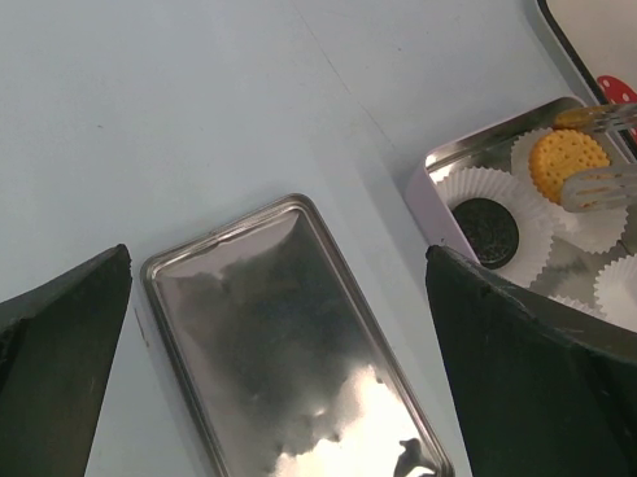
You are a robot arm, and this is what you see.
Q1. What is the separation between the fingertips and the black cookie located at (487,223)?
A1. Approximately 215mm

Q2. Distance, please: fingertips to the orange swirl cookie located at (564,152).
A2. Approximately 226mm

